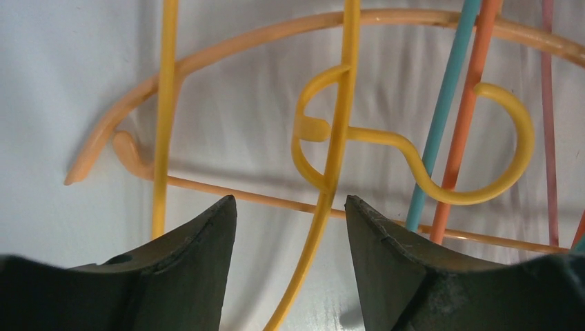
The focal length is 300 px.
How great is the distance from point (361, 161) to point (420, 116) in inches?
1.72

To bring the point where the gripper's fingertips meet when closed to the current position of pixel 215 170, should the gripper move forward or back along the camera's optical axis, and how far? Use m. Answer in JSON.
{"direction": "forward", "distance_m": 0.024}

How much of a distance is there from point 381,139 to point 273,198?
0.07 meters

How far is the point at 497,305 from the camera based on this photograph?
4.4cm

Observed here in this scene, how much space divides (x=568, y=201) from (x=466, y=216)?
68 mm

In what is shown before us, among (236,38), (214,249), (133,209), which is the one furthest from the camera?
(133,209)

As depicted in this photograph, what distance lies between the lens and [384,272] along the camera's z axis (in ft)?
0.28

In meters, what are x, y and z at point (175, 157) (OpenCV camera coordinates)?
(-0.068, -0.005, 0.171)

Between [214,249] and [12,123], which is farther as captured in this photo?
[12,123]

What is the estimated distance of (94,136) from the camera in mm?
160

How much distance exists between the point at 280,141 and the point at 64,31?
12.9 centimetres

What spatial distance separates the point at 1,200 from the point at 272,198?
0.15 meters

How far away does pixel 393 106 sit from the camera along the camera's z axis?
17.4 cm

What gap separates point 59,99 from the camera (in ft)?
0.53

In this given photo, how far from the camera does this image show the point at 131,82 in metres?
0.16

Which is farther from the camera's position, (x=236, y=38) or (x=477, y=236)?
(x=477, y=236)

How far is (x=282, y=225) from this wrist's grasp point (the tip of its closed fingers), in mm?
38

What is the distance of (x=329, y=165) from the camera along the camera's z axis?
0.15 m

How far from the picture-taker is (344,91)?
141 millimetres

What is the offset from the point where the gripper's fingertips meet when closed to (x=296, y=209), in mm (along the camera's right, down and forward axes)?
(3, 8, 29)

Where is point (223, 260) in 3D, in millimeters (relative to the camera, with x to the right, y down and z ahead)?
(-28, 37, 119)

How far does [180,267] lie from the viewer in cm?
7.5

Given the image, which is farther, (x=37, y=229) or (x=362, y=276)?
(x=37, y=229)

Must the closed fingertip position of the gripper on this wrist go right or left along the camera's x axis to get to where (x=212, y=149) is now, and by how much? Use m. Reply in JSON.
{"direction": "left", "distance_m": 0.046}

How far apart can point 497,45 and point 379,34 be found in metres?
0.07

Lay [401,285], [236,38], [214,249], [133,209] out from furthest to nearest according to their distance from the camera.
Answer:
[133,209] > [236,38] > [214,249] > [401,285]

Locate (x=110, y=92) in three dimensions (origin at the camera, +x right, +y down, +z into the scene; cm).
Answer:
(-10.1, -4.1, 16.2)
